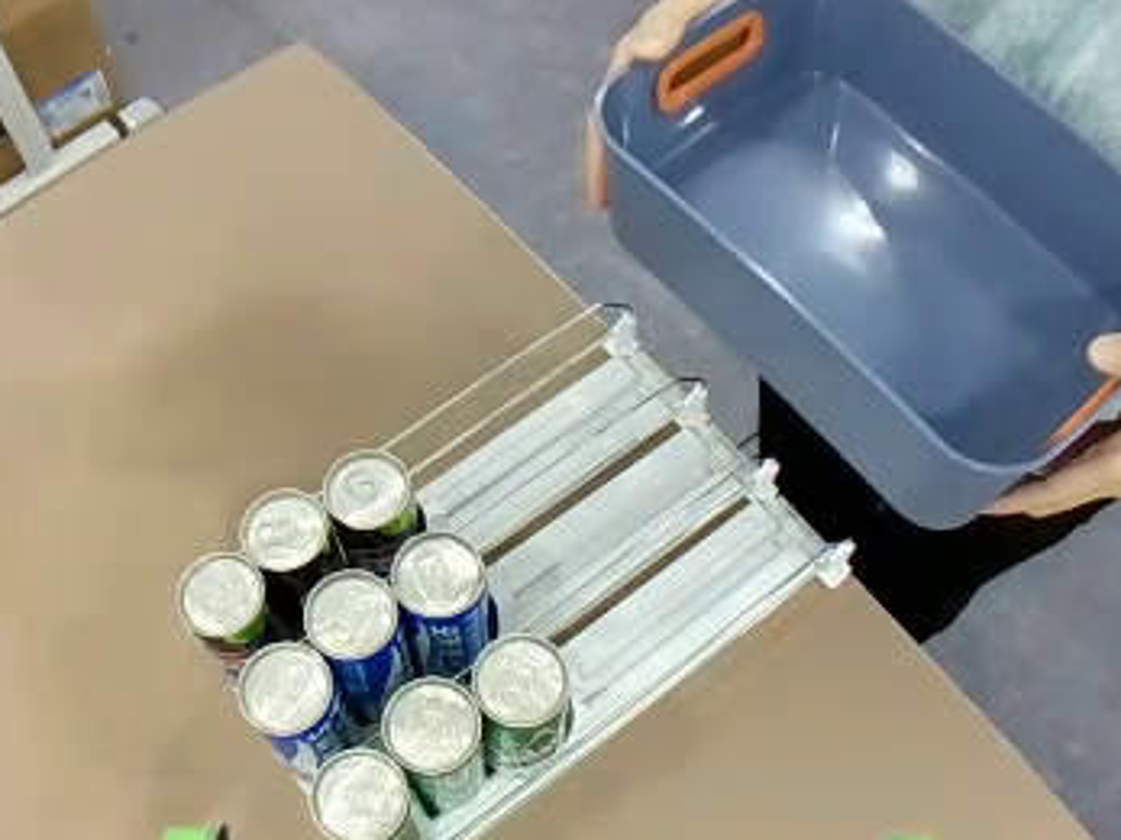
Operator: Give the horizontal direction the blue bin at x=912, y=250 has to move in to be centred in the image.
Robot: left
Operator: is the blue can at x=440, y=576 less than 3 centimeters across
Robot: no
Operator: Which direction, right or left, would a robot push the blue bin at x=912, y=250 to get it to the green can at x=518, y=680?
Robot: left
Operator: I need the blue bin at x=912, y=250 at the blue can at x=440, y=576. Do I move it left or right in the picture?
Robot: left
Operator: Toward the green can at x=518, y=680 in the image: is the blue bin at x=912, y=250 moved up or down?
Robot: down
Operator: In the frame, which way do you look from the blue bin at x=912, y=250 to find the blue can at x=440, y=576: down or up?
Robot: down
